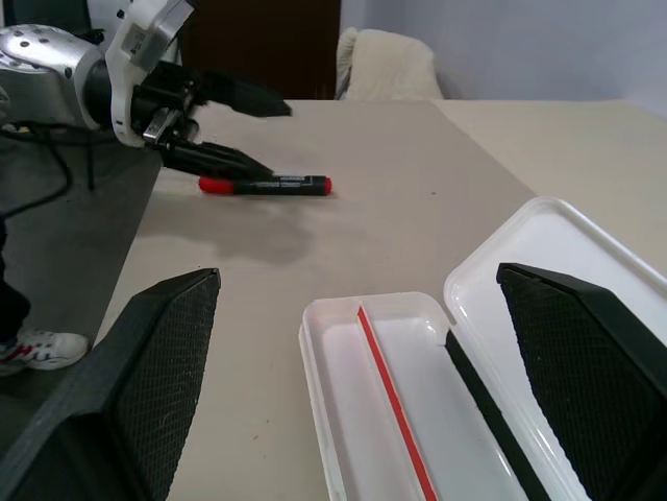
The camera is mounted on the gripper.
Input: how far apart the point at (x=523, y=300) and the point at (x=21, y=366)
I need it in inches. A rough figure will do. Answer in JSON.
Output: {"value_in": 49}
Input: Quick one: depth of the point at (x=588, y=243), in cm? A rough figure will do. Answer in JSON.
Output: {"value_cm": 20}
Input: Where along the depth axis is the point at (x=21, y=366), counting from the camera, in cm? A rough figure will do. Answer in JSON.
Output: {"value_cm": 101}
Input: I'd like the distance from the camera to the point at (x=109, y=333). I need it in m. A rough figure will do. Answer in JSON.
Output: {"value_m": 0.07}
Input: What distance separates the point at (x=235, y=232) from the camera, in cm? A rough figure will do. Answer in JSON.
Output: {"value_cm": 34}
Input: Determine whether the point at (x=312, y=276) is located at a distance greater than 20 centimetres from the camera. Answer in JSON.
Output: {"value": true}
